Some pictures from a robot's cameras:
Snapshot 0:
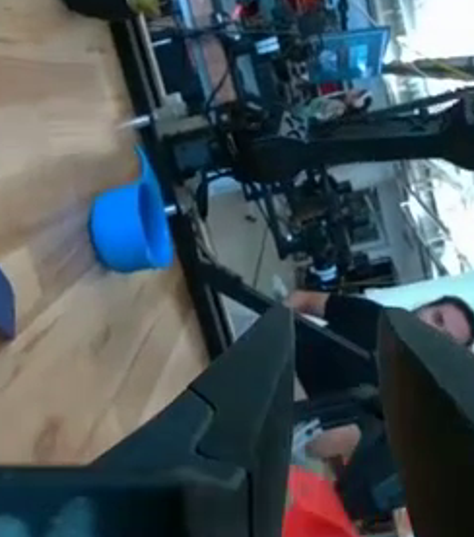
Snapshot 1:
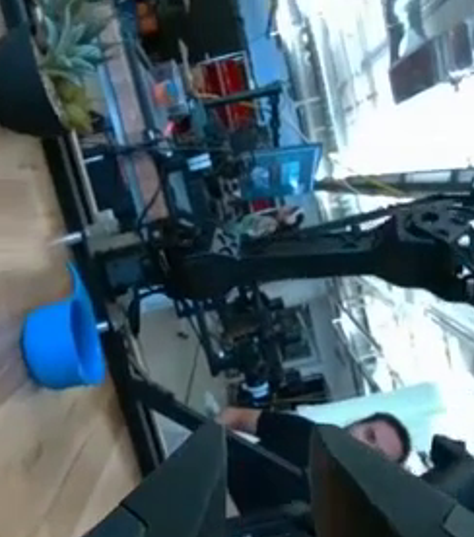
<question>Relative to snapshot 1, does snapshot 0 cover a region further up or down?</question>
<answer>Down</answer>
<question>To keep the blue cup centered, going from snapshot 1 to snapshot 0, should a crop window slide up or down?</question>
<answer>Up</answer>
